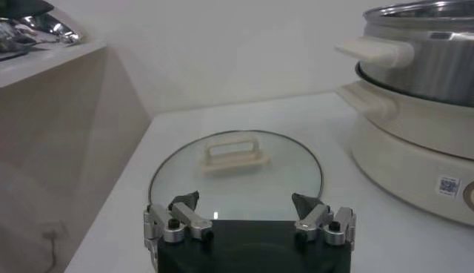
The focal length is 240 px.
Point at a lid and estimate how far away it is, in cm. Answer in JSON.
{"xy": [246, 168], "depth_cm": 41.6}
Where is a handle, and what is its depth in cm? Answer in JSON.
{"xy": [387, 53], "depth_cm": 24.0}
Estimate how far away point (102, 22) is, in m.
0.56
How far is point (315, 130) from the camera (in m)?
0.50
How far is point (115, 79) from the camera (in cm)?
62.1
